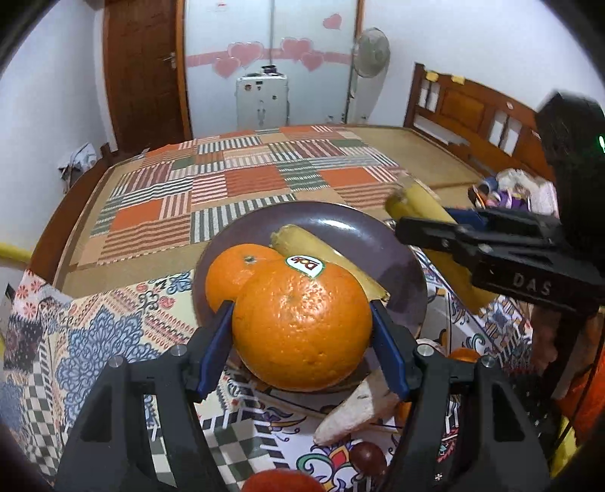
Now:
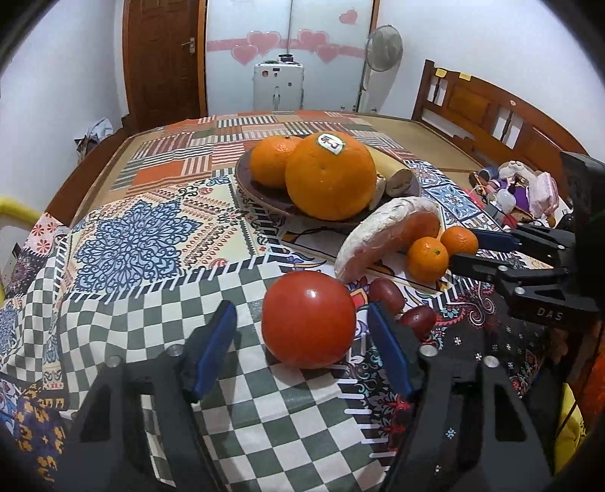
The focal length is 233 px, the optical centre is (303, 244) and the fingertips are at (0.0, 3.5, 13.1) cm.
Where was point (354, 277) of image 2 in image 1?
[335, 441]
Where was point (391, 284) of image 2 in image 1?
[372, 446]
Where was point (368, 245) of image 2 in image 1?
[349, 431]
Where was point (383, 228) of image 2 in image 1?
[367, 419]
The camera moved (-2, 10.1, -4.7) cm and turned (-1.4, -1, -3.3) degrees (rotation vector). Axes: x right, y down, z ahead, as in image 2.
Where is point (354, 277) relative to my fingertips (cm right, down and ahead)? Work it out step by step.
Match in image 1: (335, 441)
Lens distortion: too large to triangulate
Depth by eye ≈ 15.7 cm
Right of the camera = (x − centre x) × depth ÷ focal length = (354 − 303) × 15.7 ÷ 233 = 3.4 cm
Down from the camera = (y − centre y) × depth ÷ focal length = (277 − 244) × 15.7 ÷ 233 = 2.2 cm
From the fingertips = (right, down, depth) − fingertips = (3.4, 2.2, 15.7) − (0.0, 3.5, 13.1) = (3.4, -1.3, 2.6) cm
Would closing now pinch that exact spot? no
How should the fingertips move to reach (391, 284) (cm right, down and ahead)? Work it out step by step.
Match in image 1: (372, 446)
Lens distortion: too large to triangulate
Depth by eye ≈ 14.2 cm
Right of the camera ≈ 5.8 cm
Down from the camera ≈ 2.6 cm
From the fingertips = (right, down, depth) − fingertips = (5.8, 2.6, 14.2) − (0.0, 3.5, 13.1) = (5.8, -0.9, 1.1) cm
Would closing now pinch that exact spot? no
